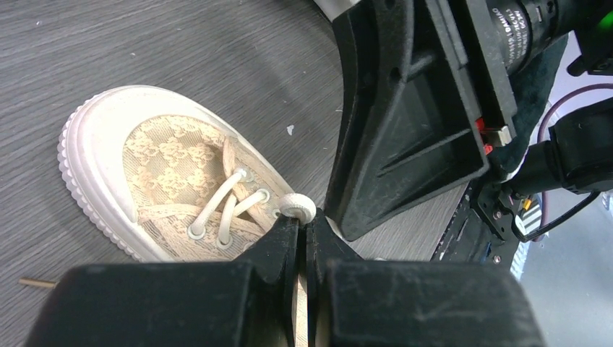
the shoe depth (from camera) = 18 centimetres
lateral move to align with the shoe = left: 7 centimetres
